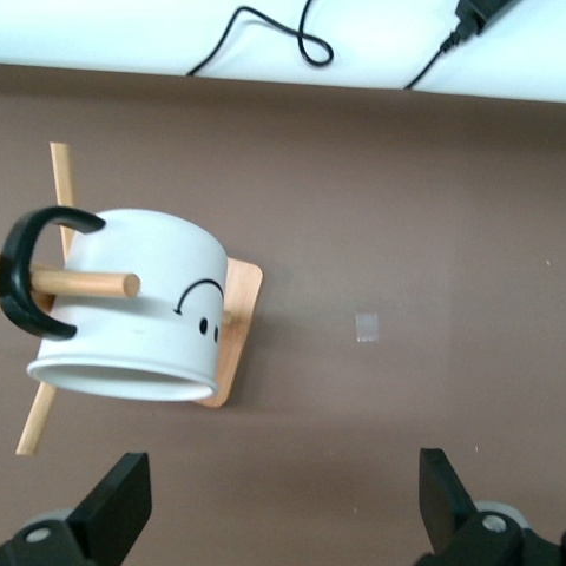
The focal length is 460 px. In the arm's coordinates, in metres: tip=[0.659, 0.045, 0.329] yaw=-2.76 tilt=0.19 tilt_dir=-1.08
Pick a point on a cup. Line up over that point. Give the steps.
Cup: pixel (145, 347)
Where the gripper would land: (315, 377)
Gap right in the image ≈ -0.069 m
Gap up in the image ≈ 0.041 m
Image right, in the arm's axes = (cos(yaw), sin(yaw)) = (cos(-2.76), sin(-2.76)) = (-0.928, -0.372)
Image up, in the arm's axes = (-sin(yaw), cos(yaw)) = (0.372, -0.928)
Move = gap right × image right + gap up × image up = -0.069 × (-0.928, -0.372) + 0.041 × (0.372, -0.928) = (0.079, -0.012) m
Goal = tip + move = (0.659, 0.045) + (0.079, -0.012) = (0.738, 0.033) m
Distance to move = √(0.079² + (-0.012)²) = 0.080 m
Lined up before the move (within 0.02 m)? 0.080 ≥ 0.02, so no
